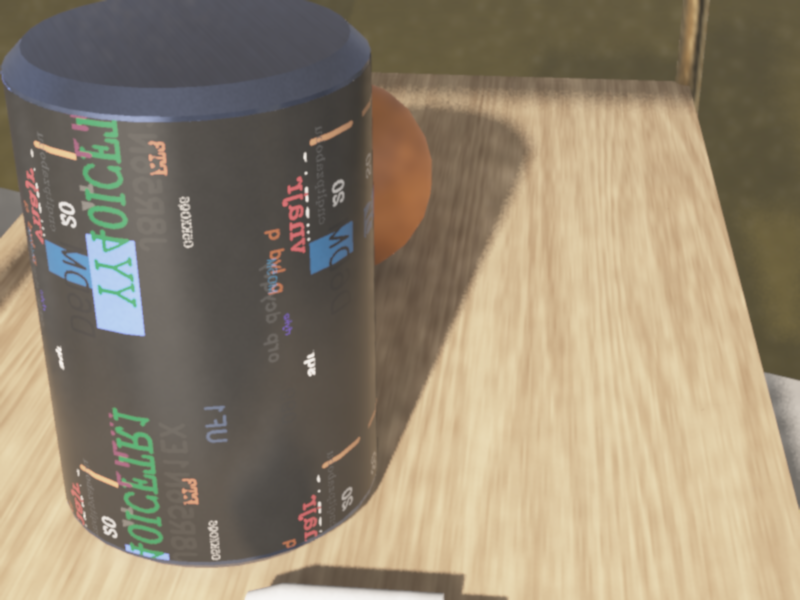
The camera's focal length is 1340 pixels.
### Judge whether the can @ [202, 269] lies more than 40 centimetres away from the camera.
No.

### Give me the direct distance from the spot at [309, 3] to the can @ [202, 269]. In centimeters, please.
7.0 centimetres.

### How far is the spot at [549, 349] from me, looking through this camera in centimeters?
37.6 centimetres.

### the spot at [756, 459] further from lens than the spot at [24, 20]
No.

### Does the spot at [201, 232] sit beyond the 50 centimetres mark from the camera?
No.

